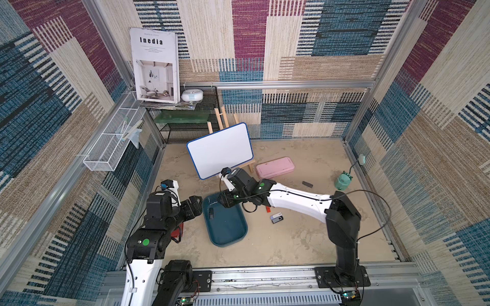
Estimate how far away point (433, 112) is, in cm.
68.2
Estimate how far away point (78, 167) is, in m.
0.619
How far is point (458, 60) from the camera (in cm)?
59.8
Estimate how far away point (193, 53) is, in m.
0.850
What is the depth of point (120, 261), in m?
0.850
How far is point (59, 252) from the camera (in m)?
0.582
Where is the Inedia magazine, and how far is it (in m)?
(156, 52), 0.772 m
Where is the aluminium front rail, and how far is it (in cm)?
(284, 286), 74.3 cm
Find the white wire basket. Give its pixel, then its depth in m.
(105, 154), 0.715 m
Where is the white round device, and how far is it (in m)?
(190, 94), 0.888 m
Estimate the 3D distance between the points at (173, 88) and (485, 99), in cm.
102.4
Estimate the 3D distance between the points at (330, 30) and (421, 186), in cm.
71.2
